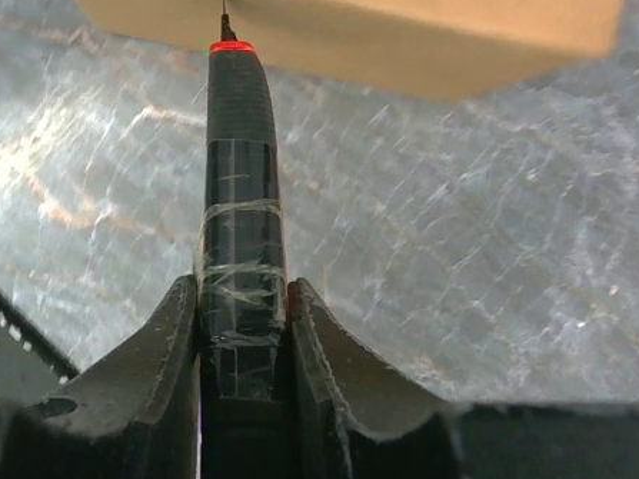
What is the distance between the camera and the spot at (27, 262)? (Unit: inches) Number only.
10.9
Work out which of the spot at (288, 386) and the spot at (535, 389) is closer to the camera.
spot at (288, 386)
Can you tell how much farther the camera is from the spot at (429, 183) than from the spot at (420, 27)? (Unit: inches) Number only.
4.7
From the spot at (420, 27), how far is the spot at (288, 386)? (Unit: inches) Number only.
4.9
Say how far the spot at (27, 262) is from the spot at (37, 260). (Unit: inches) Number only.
0.2
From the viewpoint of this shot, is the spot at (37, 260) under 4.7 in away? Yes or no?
No
